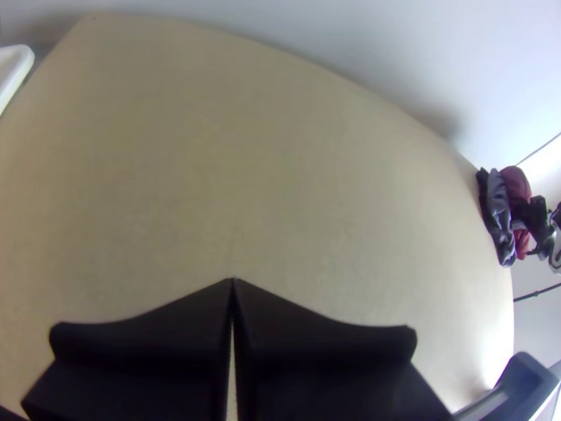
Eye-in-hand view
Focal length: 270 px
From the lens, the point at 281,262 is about 26.0 centimetres away.
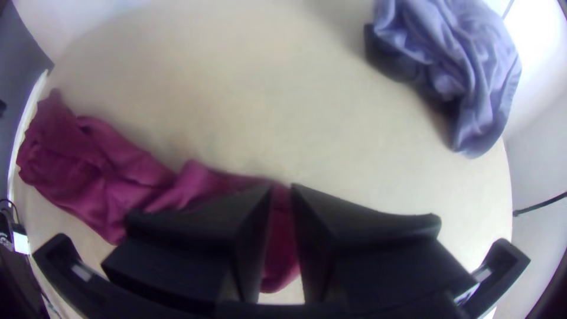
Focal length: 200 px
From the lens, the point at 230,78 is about 21.2 centimetres away.
